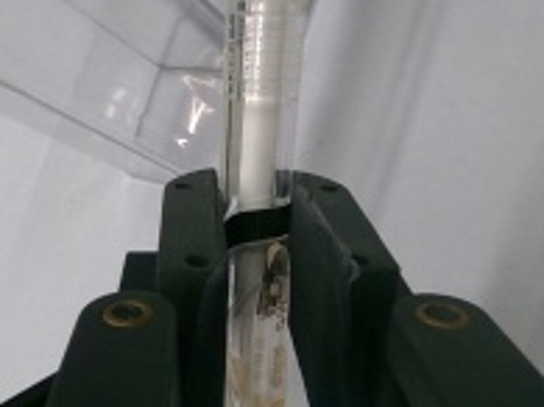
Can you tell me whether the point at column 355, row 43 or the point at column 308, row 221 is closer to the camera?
The point at column 308, row 221
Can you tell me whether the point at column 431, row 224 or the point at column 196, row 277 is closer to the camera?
The point at column 196, row 277
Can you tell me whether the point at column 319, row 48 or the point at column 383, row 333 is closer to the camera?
The point at column 383, row 333
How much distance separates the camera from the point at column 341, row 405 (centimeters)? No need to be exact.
9 cm
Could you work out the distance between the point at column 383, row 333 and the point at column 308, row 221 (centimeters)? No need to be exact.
2 cm
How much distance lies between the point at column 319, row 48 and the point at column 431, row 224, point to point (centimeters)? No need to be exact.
7 cm
